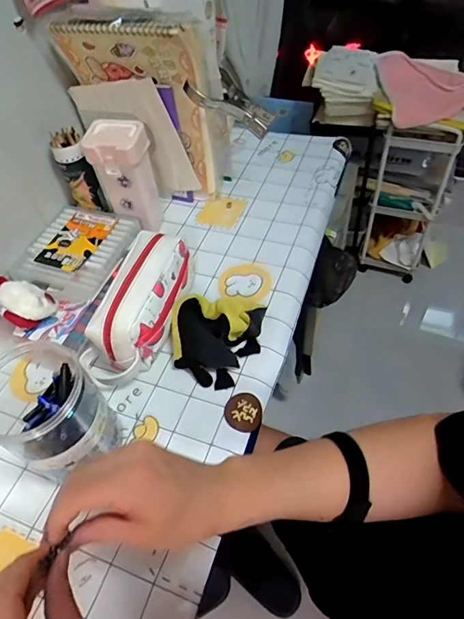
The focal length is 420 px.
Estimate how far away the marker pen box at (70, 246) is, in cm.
65.9
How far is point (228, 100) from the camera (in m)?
0.624
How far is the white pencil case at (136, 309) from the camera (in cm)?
56.5
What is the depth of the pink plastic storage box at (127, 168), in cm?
66.2
